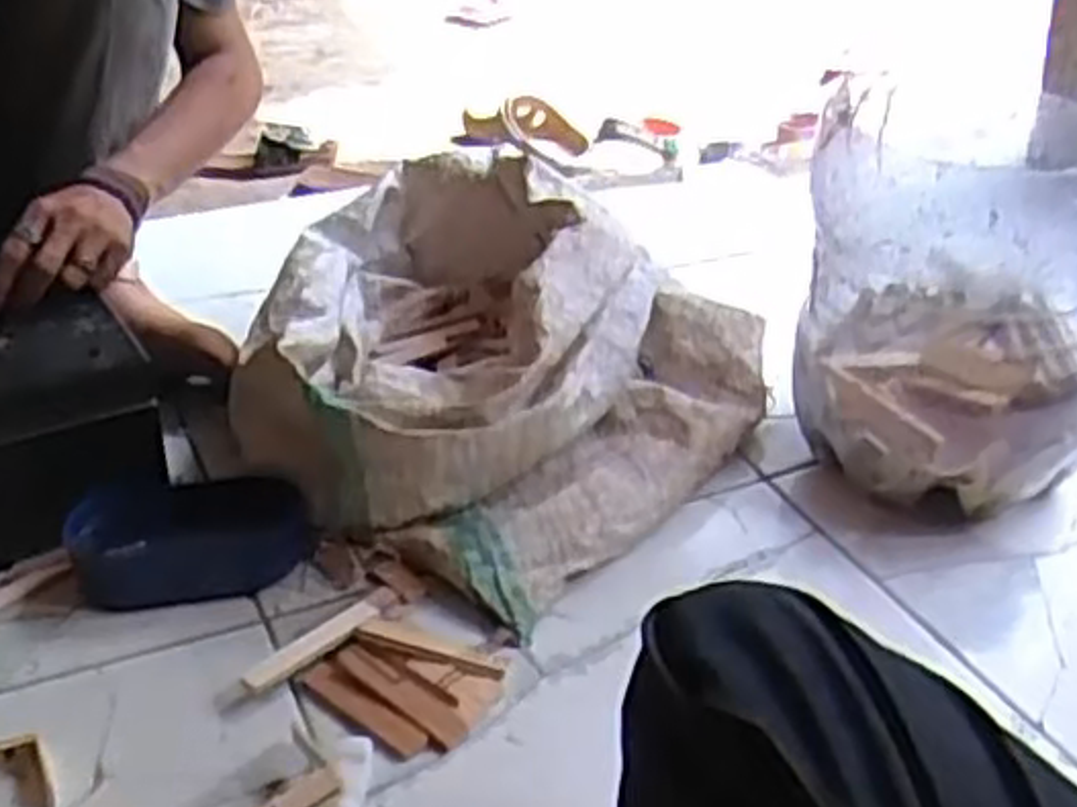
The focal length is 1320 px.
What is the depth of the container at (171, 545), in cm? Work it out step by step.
Edge pixels: (65, 549), (309, 519)
Real span ~ 17.0 cm
Apparent span = sqrt((309 - 65)**2 + (549 - 519)**2) = 246 px
Depth = focal length * real span / apparent span = 1320 * 17.0 / 246 = 91.2 cm
